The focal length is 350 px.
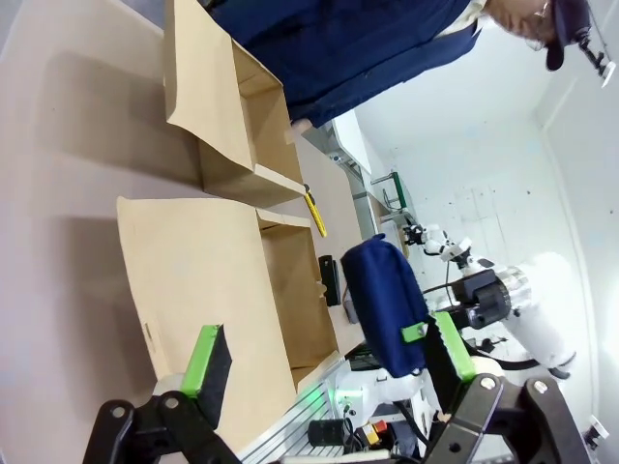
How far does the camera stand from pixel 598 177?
8.388ft

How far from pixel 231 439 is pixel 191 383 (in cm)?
22.3

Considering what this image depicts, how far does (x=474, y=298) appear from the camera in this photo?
0.51 m

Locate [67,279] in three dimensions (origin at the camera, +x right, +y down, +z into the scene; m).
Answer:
(-0.219, 0.039, 0.263)

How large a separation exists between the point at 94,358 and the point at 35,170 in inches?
7.16

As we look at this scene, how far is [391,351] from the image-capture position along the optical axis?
0.50 m

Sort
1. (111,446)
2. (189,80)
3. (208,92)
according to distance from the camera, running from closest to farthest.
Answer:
(111,446)
(189,80)
(208,92)

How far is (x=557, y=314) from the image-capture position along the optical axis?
51.7 centimetres

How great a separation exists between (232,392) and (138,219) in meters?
0.18

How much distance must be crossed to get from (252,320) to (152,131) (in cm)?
27.0

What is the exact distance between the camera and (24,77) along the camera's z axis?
236 millimetres

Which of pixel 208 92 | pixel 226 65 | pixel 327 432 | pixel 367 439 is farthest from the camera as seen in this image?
pixel 367 439

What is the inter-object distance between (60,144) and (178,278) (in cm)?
18.4

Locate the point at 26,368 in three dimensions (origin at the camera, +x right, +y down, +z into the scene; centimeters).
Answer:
(-22.8, 10.6, 20.1)

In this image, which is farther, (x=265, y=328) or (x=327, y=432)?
(x=327, y=432)

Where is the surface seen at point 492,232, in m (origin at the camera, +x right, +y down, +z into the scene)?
(1.983, -0.050, 3.444)

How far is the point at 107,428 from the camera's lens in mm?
78

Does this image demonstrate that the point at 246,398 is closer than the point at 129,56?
Yes

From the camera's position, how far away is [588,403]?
264.5 centimetres

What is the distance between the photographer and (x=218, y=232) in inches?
14.08

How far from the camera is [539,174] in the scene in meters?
3.30

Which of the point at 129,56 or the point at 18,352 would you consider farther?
the point at 129,56

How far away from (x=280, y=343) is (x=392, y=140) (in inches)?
145.51
